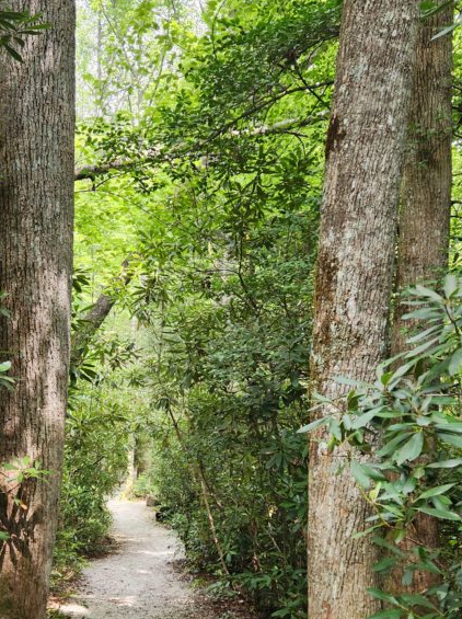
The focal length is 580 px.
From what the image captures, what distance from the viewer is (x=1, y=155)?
3.52m

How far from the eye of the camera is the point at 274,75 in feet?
14.7

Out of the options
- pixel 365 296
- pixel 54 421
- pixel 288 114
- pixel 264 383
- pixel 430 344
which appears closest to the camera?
pixel 430 344

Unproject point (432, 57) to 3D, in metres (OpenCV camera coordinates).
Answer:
(1.28, -1.58, 3.99)

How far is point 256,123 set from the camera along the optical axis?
5277 millimetres

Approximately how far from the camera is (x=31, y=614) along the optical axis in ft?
9.89

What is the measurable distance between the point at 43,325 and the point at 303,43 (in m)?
2.78

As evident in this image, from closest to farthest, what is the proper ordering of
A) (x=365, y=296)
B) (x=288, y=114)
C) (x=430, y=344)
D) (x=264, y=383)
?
(x=430, y=344) → (x=365, y=296) → (x=264, y=383) → (x=288, y=114)

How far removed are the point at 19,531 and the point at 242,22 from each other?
14.9 feet

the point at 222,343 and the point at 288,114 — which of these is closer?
the point at 222,343

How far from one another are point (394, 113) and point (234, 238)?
3143mm

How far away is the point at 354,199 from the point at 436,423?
3.92 feet

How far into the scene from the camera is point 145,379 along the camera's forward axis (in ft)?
24.7

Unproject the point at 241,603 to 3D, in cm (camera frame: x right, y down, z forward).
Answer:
(12, 321, 597)

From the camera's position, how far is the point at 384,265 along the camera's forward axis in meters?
2.51

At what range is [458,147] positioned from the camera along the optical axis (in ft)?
22.1

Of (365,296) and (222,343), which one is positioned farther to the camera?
(222,343)

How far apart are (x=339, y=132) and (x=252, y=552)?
465cm

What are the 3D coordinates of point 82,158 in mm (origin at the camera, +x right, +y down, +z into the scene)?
(-1582, -1571, 6258)

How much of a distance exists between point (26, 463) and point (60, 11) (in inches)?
107

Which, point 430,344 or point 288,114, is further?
point 288,114

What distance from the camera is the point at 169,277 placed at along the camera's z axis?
6386 millimetres

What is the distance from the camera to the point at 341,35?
2724 mm
